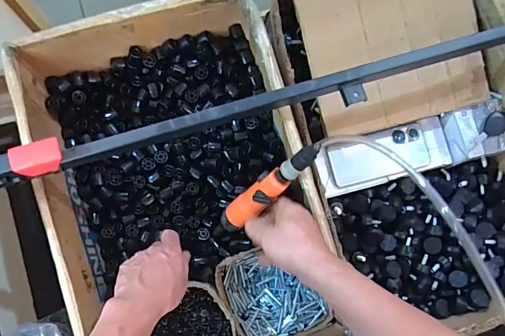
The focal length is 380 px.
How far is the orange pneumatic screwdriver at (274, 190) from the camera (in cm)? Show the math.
Edges: (223, 225), (319, 149)
Physical span across the view: about 17.1 cm
Apparent span = sqrt((319 - 223)^2 + (225 - 149)^2) = 122 px
Depth = focal length * physical span / apparent span = 380 * 17.1 / 122 = 53.3 cm
